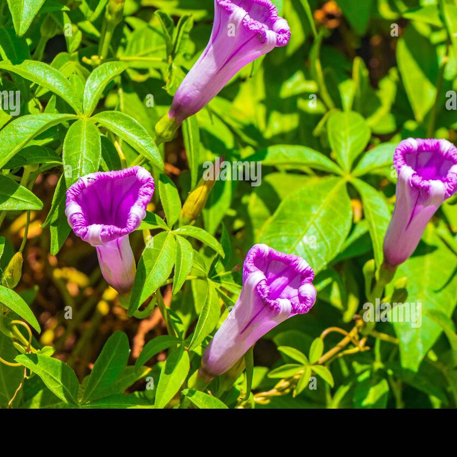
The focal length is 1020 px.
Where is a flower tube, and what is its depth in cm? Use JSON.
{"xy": [227, 48], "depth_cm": 33.2}
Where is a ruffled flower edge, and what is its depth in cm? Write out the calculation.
Location: (108, 229)
Endpoints: (70, 225), (153, 182)
Size in pixels = √((153 - 70)² + (225 - 182)²) = 93 px
Physical size ≈ 2.8 cm
Distance from the camera = focal length × physical size / size in pixels = 1020 × 2.8 / 93 = 30.7 cm
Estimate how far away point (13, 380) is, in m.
0.361
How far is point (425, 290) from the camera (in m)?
0.399
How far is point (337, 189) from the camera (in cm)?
39.9
